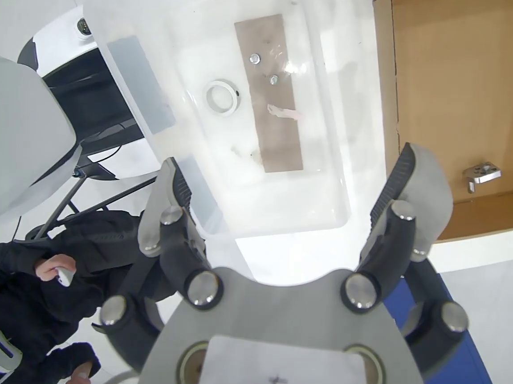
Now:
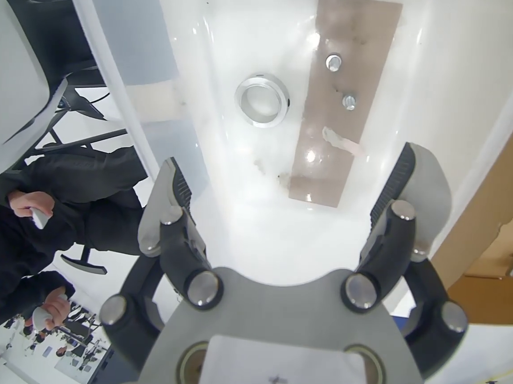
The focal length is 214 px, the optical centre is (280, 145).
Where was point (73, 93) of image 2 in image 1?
[87, 160]
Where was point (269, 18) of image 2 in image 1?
[210, 44]
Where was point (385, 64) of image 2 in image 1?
[287, 50]
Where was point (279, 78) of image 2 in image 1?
[226, 79]
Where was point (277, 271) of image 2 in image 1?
[283, 256]
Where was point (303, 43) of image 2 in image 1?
[235, 53]
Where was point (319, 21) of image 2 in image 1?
[239, 37]
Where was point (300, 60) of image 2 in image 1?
[236, 64]
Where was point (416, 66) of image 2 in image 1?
[306, 46]
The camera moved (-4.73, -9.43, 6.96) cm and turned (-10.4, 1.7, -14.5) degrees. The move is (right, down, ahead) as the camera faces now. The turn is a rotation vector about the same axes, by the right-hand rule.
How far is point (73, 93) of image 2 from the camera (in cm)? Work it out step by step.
Match in image 1: (87, 160)
Lens distortion: too large to triangulate
Depth by eye ≈ 65.9 cm
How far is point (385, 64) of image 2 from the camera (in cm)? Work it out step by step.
Match in image 1: (287, 50)
Lens distortion: small
Corrected for the turn = (287, 50) rotated by (10.4, -1.7, 14.5) degrees = (312, 4)
Disparity in x = 312 - 385 = -73 px
Pixels from centre = 312 - 280 = 32 px
Depth = (focal length · move right - pixels from centre · move ahead) / disparity = (214 · (-4.73) - 32 · 6.96) / (-73) = (-1012.22 - 222.72) / (-73) = -1234.94 / (-73) = 16.9 cm
